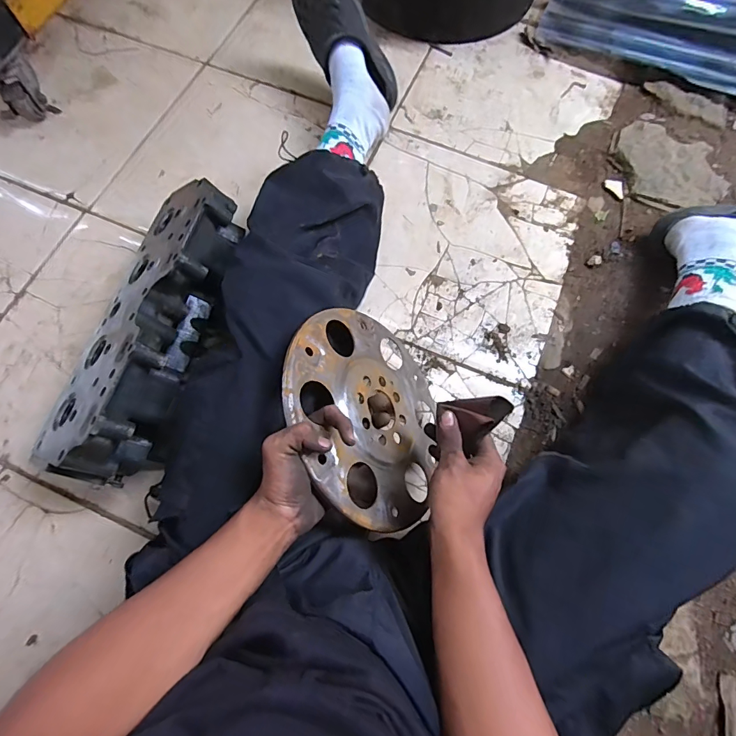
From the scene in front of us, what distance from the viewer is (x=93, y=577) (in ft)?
1.790

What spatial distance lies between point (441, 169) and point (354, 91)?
0.660ft

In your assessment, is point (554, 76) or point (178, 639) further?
point (554, 76)

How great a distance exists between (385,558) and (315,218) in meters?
0.457

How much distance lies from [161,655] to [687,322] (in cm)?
66.2

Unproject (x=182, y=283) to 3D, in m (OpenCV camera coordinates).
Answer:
(-0.236, -0.108, 0.534)

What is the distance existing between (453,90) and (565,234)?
0.379 metres

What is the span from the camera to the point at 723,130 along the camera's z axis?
2.649ft

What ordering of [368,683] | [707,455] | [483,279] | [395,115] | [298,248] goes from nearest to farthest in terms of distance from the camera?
[368,683]
[707,455]
[298,248]
[483,279]
[395,115]

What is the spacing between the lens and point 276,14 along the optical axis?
885mm

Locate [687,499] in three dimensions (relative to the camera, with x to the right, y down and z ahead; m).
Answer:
(0.298, 0.122, 0.391)

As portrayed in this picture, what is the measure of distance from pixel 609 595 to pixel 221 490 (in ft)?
1.219

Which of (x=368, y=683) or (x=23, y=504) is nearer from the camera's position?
(x=368, y=683)

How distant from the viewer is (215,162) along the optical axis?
76.8 cm

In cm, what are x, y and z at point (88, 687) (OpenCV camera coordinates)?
(-19.7, 22.6, 29.7)

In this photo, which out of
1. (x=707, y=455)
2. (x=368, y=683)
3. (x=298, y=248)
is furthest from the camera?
(x=298, y=248)

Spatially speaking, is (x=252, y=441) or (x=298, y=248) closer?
(x=252, y=441)

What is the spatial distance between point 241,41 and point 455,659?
109.6cm

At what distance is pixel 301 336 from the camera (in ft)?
1.493

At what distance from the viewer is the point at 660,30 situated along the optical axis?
869 millimetres

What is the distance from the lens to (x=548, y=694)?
14.49 inches

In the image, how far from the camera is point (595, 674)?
1.213 feet

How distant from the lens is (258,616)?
341 millimetres
